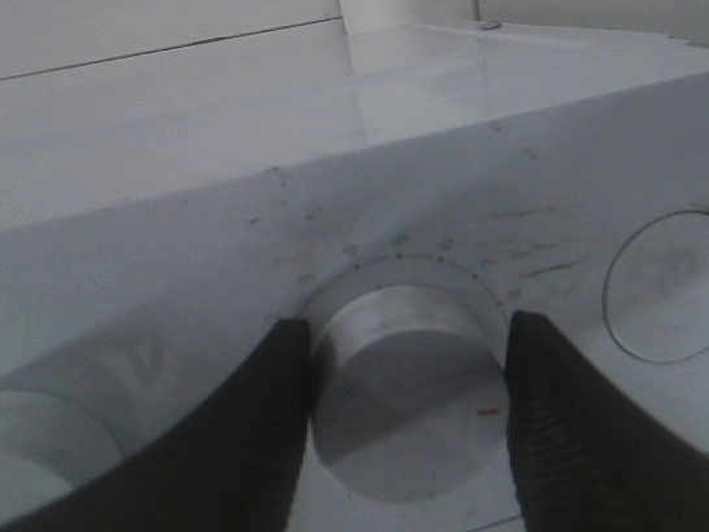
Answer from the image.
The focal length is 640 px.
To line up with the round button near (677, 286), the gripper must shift right.
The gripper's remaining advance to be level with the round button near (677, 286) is 0.02 m.
